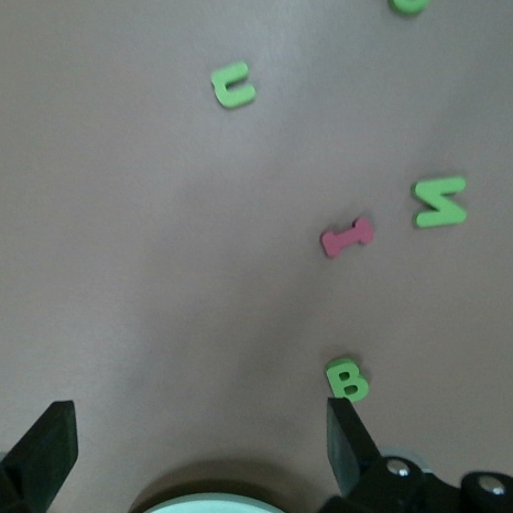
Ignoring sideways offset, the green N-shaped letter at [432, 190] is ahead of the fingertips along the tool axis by 11.8 centimeters.
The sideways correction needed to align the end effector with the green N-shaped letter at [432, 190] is 14.2 centimeters right.
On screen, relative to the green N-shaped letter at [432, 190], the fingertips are lower.
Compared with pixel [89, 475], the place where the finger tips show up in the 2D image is higher.
